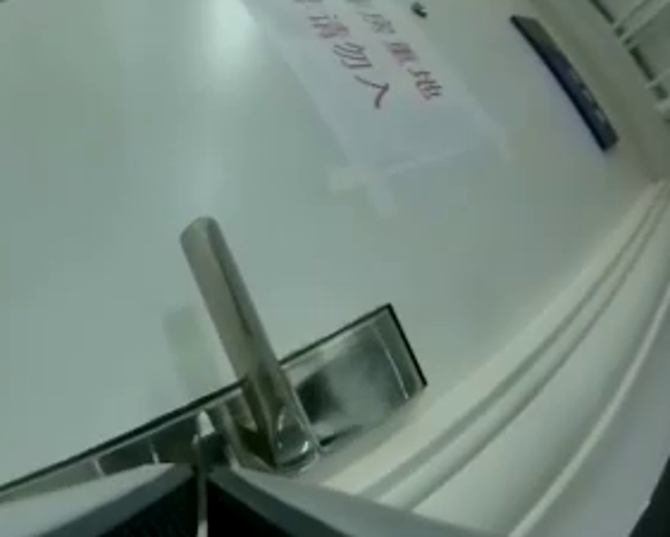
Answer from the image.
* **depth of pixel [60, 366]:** 16 cm
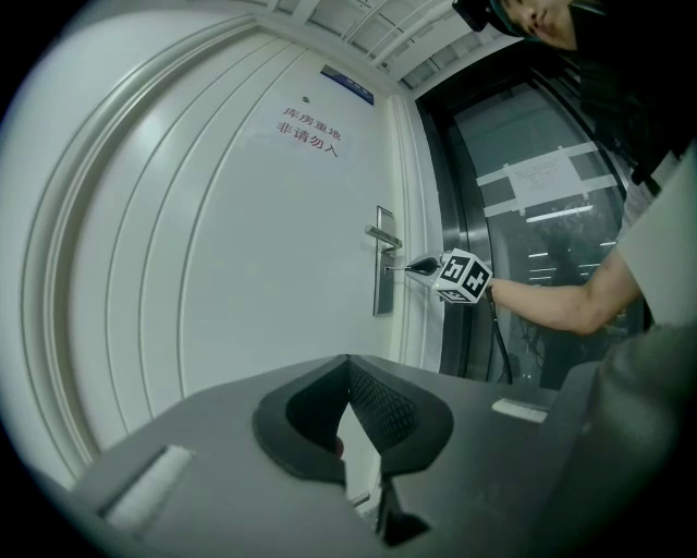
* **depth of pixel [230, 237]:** 26 cm
